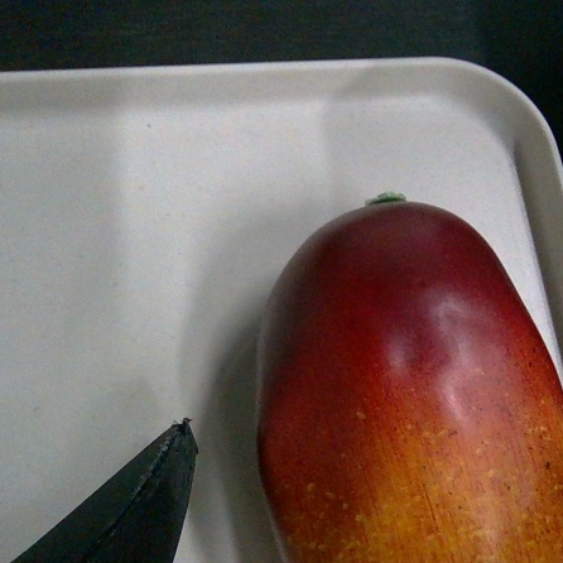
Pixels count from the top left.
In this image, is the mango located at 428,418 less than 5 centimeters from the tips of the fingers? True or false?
true
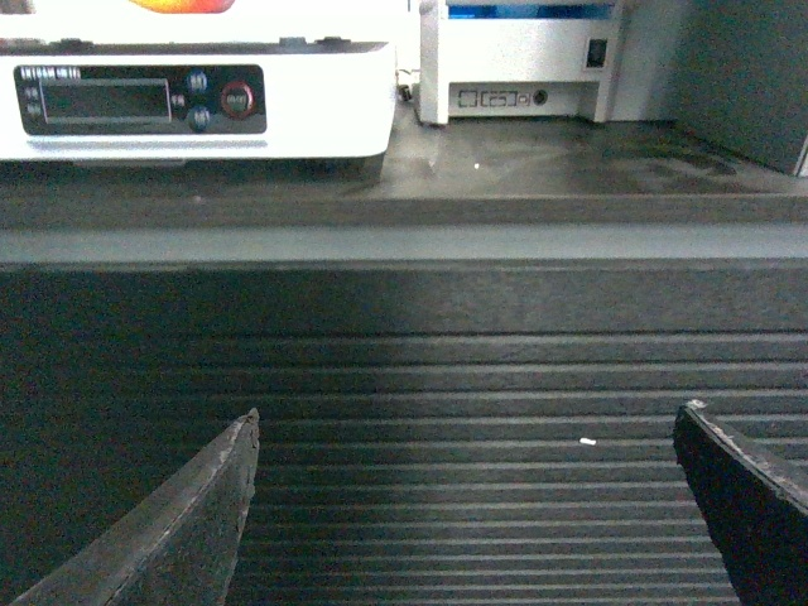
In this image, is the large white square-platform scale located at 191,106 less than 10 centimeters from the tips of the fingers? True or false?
false
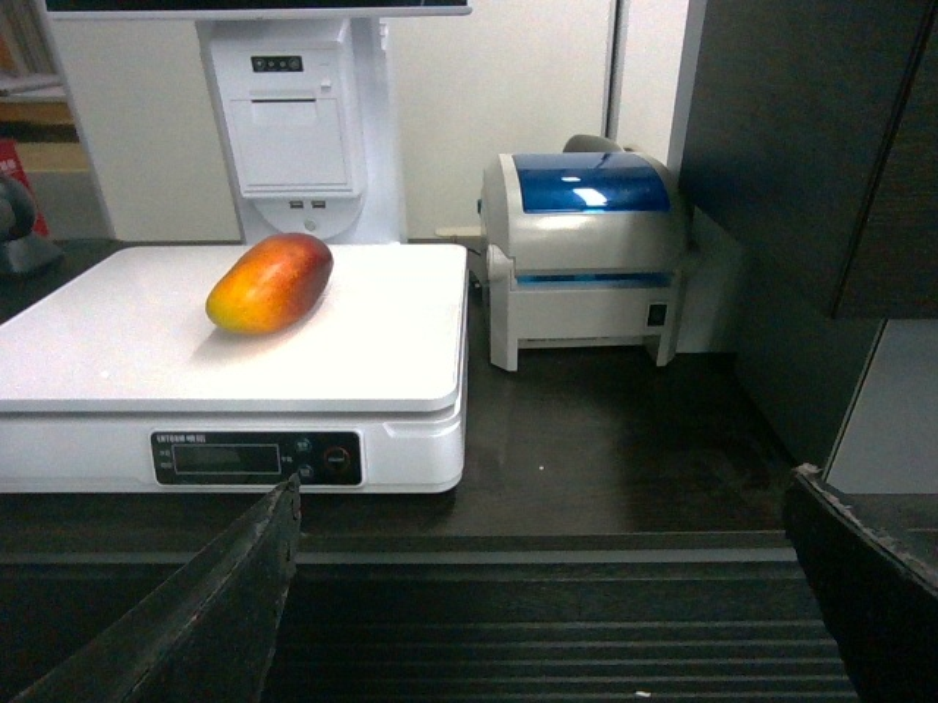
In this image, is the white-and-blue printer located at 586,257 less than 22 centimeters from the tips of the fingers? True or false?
false
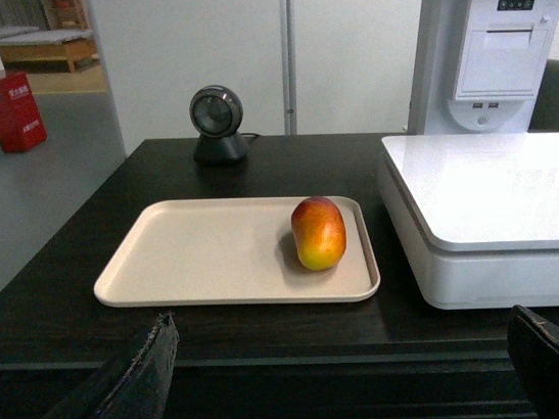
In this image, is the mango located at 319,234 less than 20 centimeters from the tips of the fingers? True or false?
false
